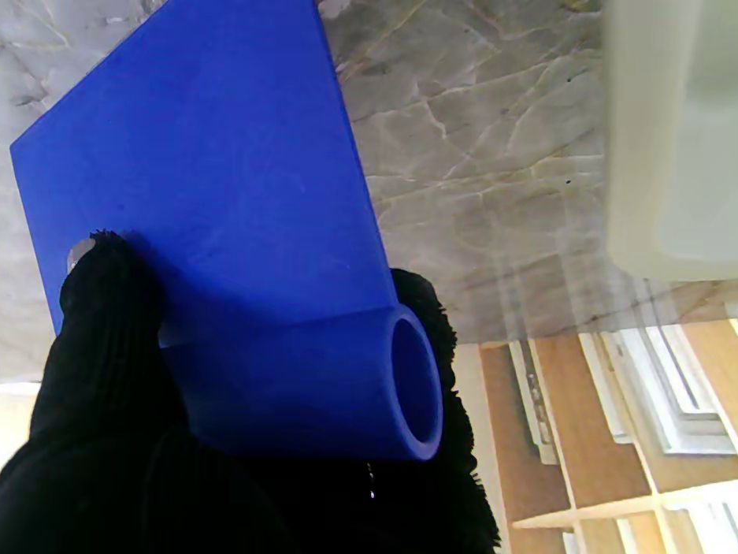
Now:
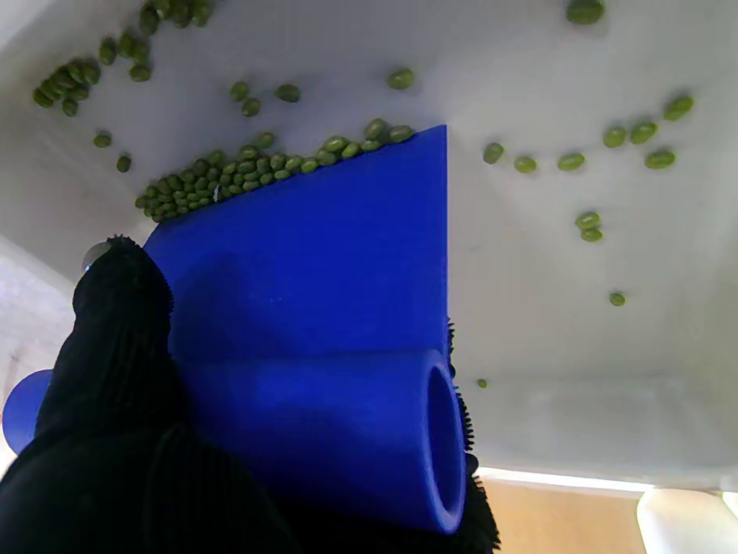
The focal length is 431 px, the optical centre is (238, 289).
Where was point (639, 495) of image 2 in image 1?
out of view
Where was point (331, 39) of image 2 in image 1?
out of view
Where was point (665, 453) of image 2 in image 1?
out of view
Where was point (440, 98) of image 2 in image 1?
out of view
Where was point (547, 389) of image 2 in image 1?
out of view
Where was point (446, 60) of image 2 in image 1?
out of view
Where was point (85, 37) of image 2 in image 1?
out of view
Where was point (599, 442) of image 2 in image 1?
out of view
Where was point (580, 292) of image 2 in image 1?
out of view
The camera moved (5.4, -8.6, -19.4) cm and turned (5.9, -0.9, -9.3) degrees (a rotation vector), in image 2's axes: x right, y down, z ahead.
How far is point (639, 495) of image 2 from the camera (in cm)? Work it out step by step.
In image 1: out of view, so can't triangulate
Depth ≈ 35.5 cm
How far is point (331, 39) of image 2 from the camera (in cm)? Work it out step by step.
In image 1: out of view, so can't triangulate
Depth ≈ 10.9 cm
